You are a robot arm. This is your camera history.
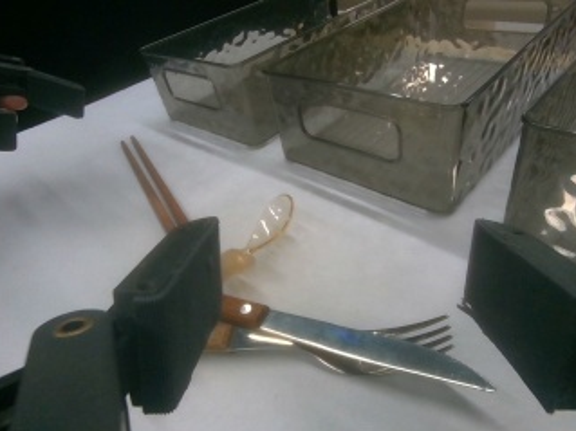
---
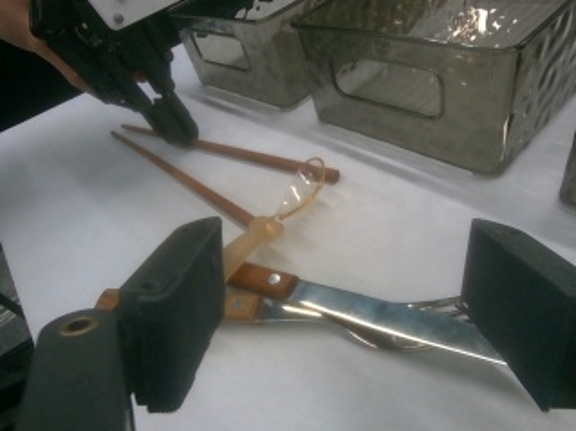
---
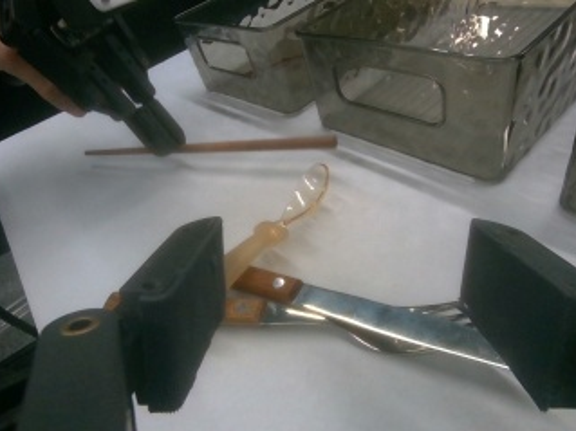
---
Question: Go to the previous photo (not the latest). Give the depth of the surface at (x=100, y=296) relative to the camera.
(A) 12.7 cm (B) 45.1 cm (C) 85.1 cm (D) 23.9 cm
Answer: (D) 23.9 cm

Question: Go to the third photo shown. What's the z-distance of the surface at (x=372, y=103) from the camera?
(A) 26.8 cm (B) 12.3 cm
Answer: (A) 26.8 cm

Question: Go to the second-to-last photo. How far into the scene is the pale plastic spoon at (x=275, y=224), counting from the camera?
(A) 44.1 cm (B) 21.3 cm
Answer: (B) 21.3 cm

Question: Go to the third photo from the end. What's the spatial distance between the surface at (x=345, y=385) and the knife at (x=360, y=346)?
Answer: 1.8 cm

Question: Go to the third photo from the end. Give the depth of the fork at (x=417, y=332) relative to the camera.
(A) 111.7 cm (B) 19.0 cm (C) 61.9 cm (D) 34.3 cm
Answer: (B) 19.0 cm

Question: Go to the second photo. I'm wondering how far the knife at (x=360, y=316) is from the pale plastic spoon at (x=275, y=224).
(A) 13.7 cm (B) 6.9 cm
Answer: (B) 6.9 cm

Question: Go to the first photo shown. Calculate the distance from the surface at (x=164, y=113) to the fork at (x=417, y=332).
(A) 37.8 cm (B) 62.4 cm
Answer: (A) 37.8 cm

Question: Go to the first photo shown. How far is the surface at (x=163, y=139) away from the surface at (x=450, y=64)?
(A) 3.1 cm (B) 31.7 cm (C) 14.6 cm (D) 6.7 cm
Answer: (B) 31.7 cm

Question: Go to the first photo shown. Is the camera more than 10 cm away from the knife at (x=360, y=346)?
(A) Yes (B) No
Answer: (A) Yes

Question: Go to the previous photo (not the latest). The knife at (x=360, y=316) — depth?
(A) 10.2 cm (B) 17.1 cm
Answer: (B) 17.1 cm

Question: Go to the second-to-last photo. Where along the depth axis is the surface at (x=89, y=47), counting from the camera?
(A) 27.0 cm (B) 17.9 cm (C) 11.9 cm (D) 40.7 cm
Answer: (A) 27.0 cm

